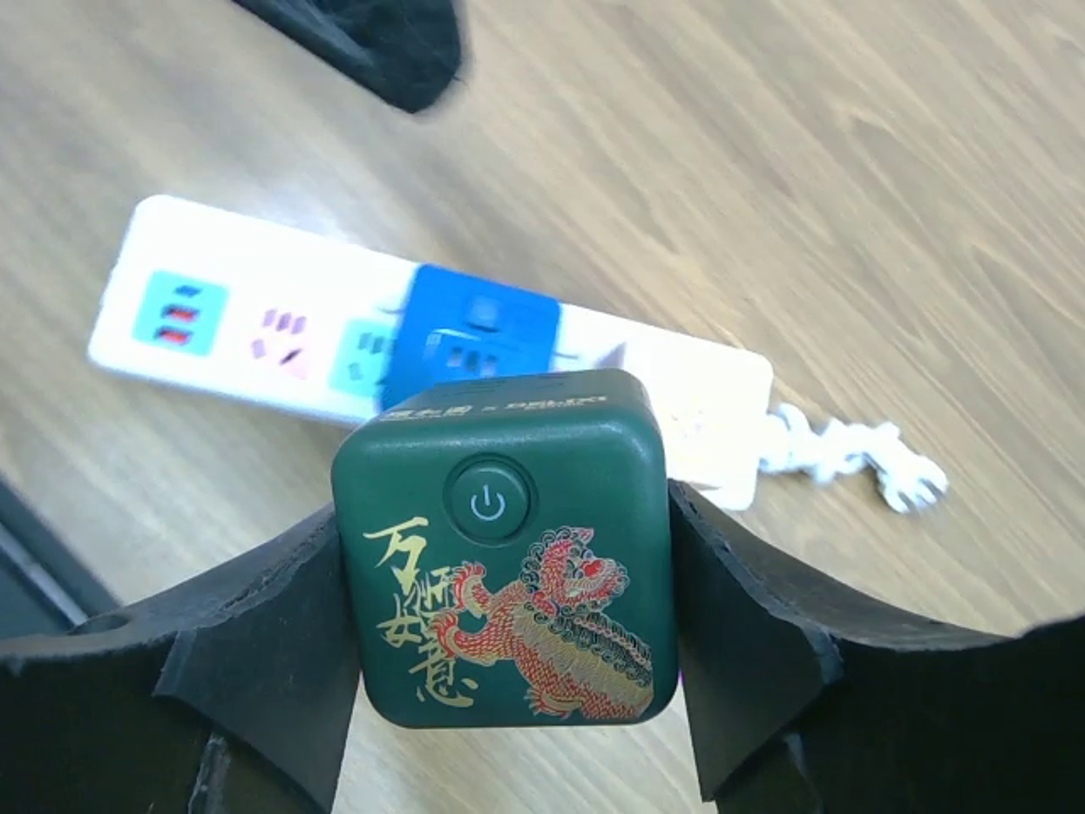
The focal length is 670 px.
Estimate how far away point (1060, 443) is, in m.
0.395
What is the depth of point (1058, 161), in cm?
42.9
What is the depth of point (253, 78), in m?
0.334
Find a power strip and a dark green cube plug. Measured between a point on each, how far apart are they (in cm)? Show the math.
Power strip: pixel (224, 304), depth ~ 28.5 cm
Dark green cube plug: pixel (502, 501), depth ~ 10.7 cm
Offset in the image plane ~ 14.4 cm
Depth offset = 28.5 - 10.7 = 17.8 cm
Total distance = sqrt(offset in the image plane**2 + depth offset**2) = sqrt(14.4**2 + 17.8**2) = 22.9 cm
